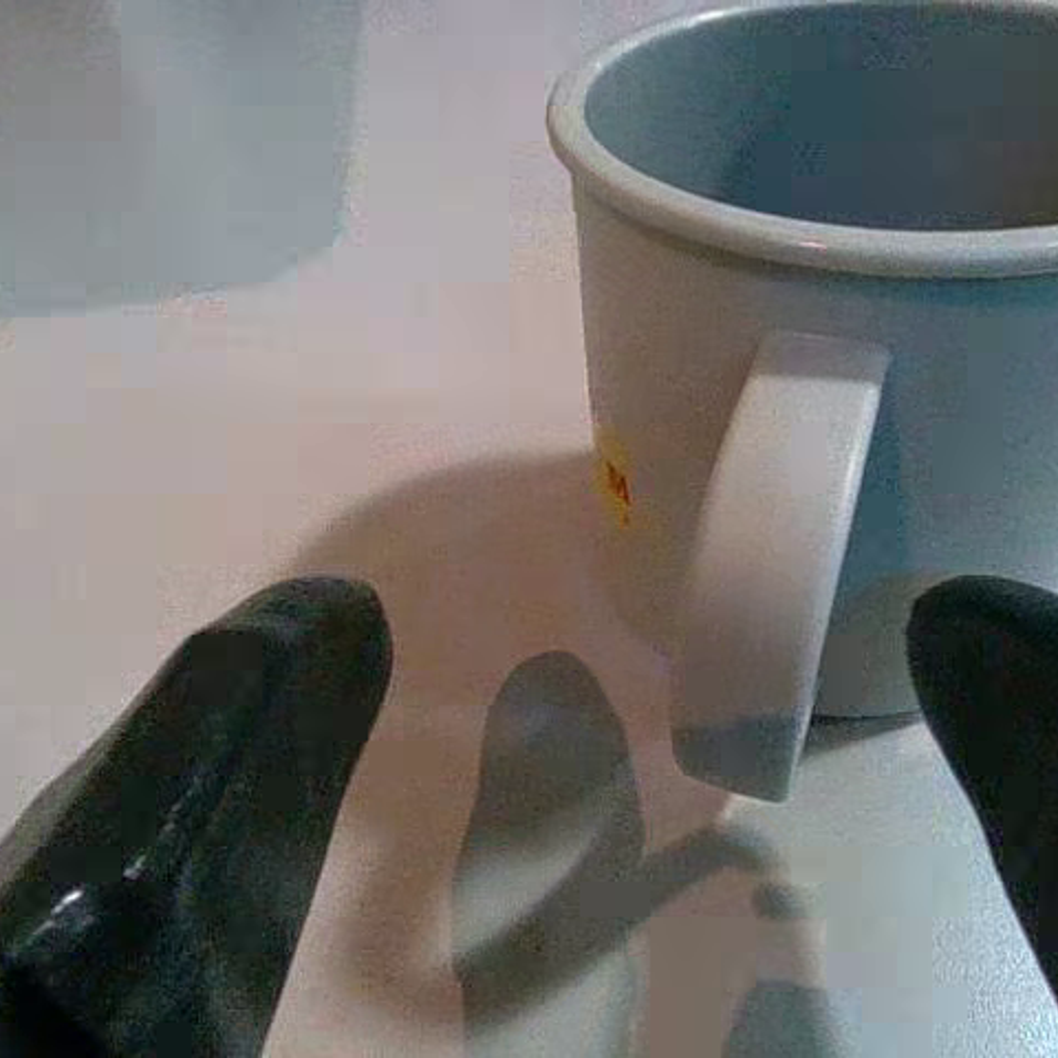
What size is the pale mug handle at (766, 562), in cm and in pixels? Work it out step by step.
Real size ≈ 4.7 cm
Edge pixels: (719, 784), (816, 336)
Size in pixels = √((816 − 719)² + (784 − 336)²) = 458 px
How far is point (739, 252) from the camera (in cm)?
8.9
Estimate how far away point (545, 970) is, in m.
0.119
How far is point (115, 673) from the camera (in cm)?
15.7
